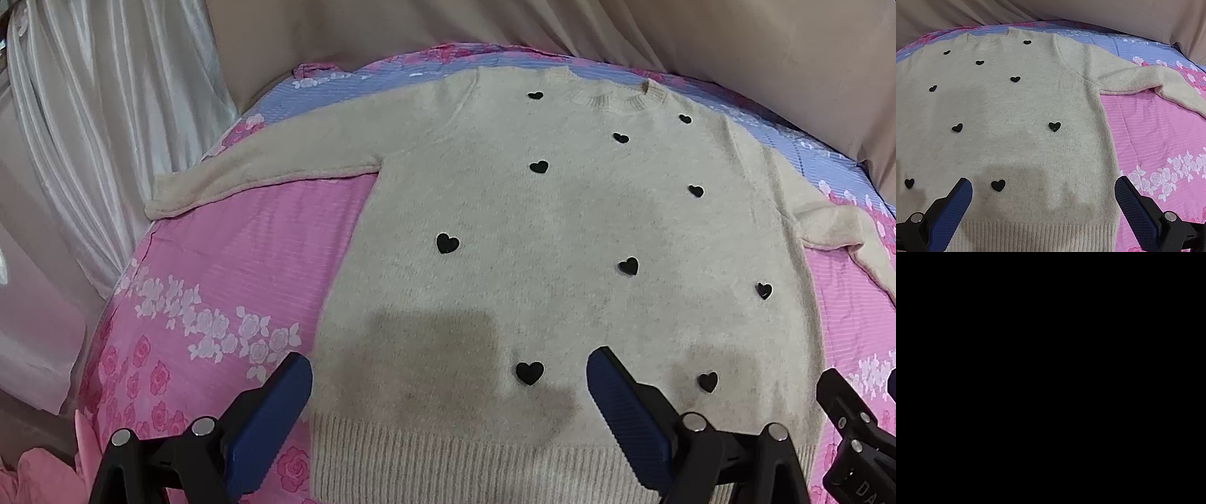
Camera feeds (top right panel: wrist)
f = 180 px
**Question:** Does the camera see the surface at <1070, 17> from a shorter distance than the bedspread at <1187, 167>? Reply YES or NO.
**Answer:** NO

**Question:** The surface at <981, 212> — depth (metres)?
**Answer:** About 0.201 m from the camera.

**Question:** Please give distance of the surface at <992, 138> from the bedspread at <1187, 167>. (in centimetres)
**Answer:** About 37.2 cm, straight-line.

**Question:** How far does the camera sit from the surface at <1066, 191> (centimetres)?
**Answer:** I'd estimate 22.9 cm.

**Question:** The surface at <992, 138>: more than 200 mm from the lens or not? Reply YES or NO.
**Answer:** YES

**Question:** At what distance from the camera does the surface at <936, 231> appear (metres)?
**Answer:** Depth: 0.057 m.

